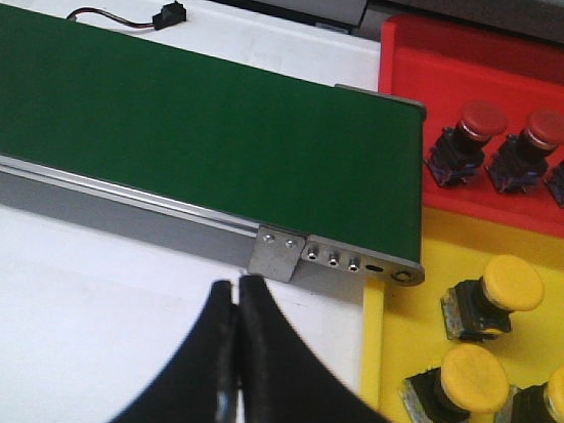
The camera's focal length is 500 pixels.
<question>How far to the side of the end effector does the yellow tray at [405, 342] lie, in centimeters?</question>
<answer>12.6 cm right or so.</answer>
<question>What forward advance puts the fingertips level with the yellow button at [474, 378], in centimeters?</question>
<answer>13.1 cm from the fingertips.</answer>
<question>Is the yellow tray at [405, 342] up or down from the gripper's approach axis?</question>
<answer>Move down.</answer>
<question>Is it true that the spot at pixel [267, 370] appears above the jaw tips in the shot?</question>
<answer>No.</answer>
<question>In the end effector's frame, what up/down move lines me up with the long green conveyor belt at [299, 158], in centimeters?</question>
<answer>Go 4.6 cm down.</answer>
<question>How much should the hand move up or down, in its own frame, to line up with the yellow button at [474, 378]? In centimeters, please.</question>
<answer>Move 13.7 cm down.</answer>
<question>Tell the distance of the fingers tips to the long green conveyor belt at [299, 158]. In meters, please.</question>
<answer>It measures 0.270 m.</answer>
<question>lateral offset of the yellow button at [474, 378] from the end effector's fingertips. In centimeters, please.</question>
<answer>13.6 cm right or so.</answer>
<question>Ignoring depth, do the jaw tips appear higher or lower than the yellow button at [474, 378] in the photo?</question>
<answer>In the photo, the jaw tips appear higher than the yellow button at [474, 378].</answer>
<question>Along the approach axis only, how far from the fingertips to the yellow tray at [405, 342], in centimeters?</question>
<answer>About 20.8 cm.</answer>
